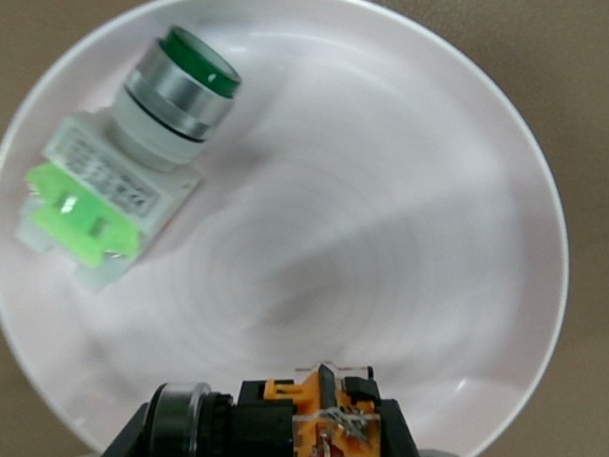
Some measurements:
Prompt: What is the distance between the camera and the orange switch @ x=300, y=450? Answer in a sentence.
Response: Its depth is about 12.6 cm.

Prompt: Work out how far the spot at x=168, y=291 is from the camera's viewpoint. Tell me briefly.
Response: 17.2 cm.

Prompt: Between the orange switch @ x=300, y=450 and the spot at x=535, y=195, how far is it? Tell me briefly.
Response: Straight line: 10.0 cm.

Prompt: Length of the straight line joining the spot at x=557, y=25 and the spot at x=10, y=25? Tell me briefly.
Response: Close to 16.5 cm.

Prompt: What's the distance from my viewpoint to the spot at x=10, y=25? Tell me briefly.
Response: Around 14.9 cm.

